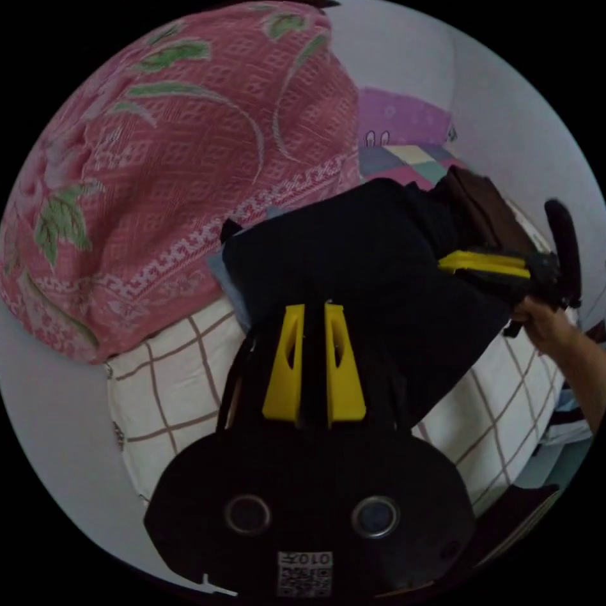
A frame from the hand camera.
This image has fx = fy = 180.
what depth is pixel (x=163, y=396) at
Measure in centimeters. 38.5 centimeters.
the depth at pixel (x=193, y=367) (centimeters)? 41.9 centimeters.
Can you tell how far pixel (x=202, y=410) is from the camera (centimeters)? 37.6 centimeters.
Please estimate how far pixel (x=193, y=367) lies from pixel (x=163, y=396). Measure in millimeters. 144 millimeters.
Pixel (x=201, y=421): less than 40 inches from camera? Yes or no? Yes.
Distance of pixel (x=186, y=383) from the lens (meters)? 0.402 meters.
